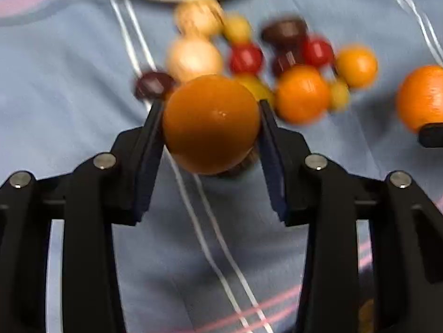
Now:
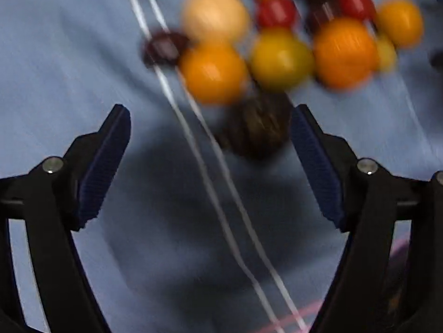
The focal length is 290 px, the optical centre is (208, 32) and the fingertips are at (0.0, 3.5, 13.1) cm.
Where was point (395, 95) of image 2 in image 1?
[346, 129]
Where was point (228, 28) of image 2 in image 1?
[204, 71]
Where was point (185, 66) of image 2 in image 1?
[169, 101]
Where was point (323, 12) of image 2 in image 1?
[286, 59]
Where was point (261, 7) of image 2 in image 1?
[233, 53]
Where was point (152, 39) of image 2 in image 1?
[142, 77]
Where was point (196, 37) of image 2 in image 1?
[178, 77]
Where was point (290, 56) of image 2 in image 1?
[254, 96]
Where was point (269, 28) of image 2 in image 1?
[239, 72]
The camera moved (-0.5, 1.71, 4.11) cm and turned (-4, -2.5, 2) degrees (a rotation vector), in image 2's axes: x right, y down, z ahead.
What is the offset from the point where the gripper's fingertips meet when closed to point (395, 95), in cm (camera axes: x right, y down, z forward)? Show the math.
Match in image 1: (346, 129)
Lens distortion: too large to triangulate
Depth ≈ 17.9 cm
Right of the camera ≈ 13.9 cm
Down from the camera ≈ 4.7 cm
Offset = (right, down, depth) - fingertips = (13.9, 4.7, 17.9) - (0.0, 3.5, 13.1) = (13.9, 1.2, 4.8) cm
Between the fingers? no
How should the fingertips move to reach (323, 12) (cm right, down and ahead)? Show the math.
Match in image 1: (286, 59)
Lens distortion: too large to triangulate
Depth ≈ 18.5 cm
Right of the camera ≈ 7.8 cm
Down from the camera ≈ -1.4 cm
Offset = (right, down, depth) - fingertips = (7.8, -1.4, 18.5) - (0.0, 3.5, 13.1) = (7.8, -4.9, 5.4) cm
Between the fingers? no
